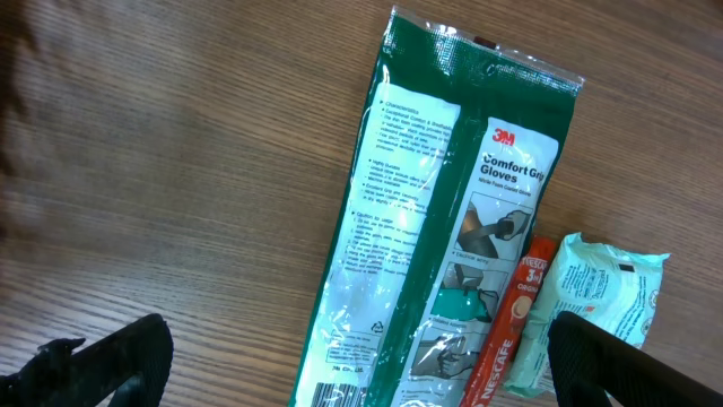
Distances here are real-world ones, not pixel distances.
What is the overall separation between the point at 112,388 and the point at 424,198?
0.608ft

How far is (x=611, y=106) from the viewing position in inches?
10.03

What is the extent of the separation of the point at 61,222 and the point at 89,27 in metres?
0.12

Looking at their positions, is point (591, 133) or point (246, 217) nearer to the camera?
point (246, 217)

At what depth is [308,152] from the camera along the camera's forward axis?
233 mm

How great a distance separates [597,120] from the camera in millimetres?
255

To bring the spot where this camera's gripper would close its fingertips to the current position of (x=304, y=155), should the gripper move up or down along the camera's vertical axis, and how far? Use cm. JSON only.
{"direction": "up", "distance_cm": 6.5}

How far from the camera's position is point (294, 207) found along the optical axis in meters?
0.24

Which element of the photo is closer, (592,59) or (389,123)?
(389,123)

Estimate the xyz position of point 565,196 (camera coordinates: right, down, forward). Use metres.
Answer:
(0.145, -0.006, 0.262)

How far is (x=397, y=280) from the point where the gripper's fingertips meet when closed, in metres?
0.15

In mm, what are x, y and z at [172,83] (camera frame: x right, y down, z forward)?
(-113, -72, 216)

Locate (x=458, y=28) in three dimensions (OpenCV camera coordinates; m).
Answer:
(0.060, -0.112, 0.232)

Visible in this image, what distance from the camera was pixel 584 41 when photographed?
0.801ft

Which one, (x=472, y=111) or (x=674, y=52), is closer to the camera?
(x=472, y=111)

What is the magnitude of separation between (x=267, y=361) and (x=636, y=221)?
0.29 meters

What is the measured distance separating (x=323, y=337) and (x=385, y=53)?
18.3cm

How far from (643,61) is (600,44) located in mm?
36

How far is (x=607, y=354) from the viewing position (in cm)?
7.0

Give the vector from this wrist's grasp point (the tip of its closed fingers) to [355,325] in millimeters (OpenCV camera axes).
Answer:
(-4, 45, 146)

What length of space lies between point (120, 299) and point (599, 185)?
33.7 cm

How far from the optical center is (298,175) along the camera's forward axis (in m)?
0.23

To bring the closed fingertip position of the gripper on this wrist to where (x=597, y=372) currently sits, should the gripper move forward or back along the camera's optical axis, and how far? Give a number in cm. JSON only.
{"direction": "back", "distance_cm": 2.2}

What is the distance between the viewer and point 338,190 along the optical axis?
24.0cm

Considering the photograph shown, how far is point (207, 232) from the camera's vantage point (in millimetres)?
233
